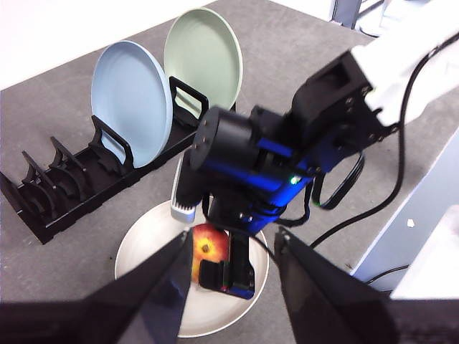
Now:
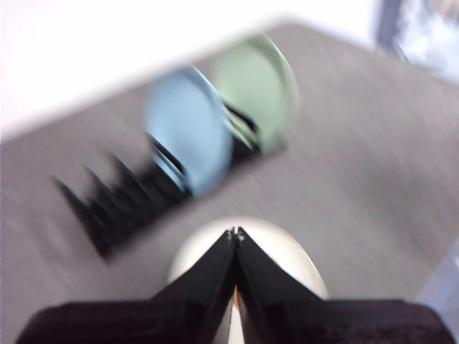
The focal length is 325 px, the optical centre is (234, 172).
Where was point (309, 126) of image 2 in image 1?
[261, 98]
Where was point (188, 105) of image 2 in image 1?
[128, 77]
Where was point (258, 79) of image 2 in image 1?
[204, 49]
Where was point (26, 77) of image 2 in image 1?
out of view
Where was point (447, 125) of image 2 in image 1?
hidden
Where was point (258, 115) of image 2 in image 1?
[206, 86]
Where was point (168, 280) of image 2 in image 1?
[114, 261]
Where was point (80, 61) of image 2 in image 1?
[12, 33]
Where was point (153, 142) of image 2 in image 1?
[94, 119]
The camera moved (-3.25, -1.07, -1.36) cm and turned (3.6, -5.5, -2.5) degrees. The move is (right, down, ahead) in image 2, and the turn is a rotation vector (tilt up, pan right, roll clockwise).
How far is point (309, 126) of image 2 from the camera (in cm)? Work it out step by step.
Same point in image 1: (261, 98)
Lens distortion: small
Corrected for the turn = (261, 98) rotated by (-3.6, 5.5, 2.5) degrees = (295, 120)
Disparity in x = 295 - 309 = -14 px
Pixels from centre = 295 - 234 = 61 px
Depth = (focal length · move right - pixels from centre · move ahead) / disparity = (325 · (-3.25) - 61 · (-1.36)) / (-14) = (-1056.25 - (-82.96)) / (-14) = -973.29 / (-14) = 69.5 cm
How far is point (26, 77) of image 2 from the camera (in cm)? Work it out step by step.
Same point in image 1: out of view, so can't triangulate
Depth by eye ≈ 71.4 cm
